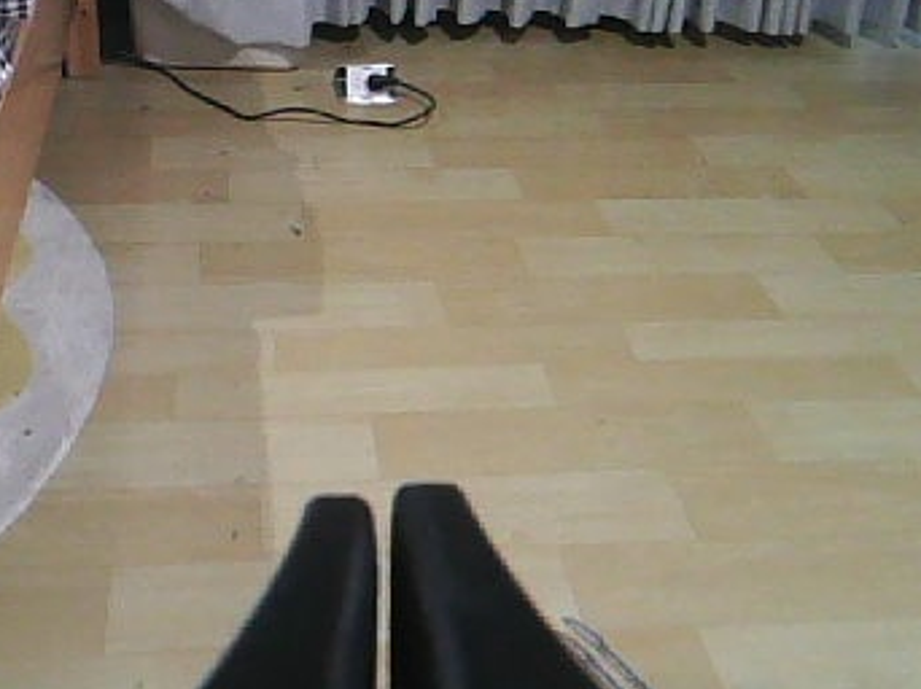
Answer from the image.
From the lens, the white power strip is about 100.0 inches away.
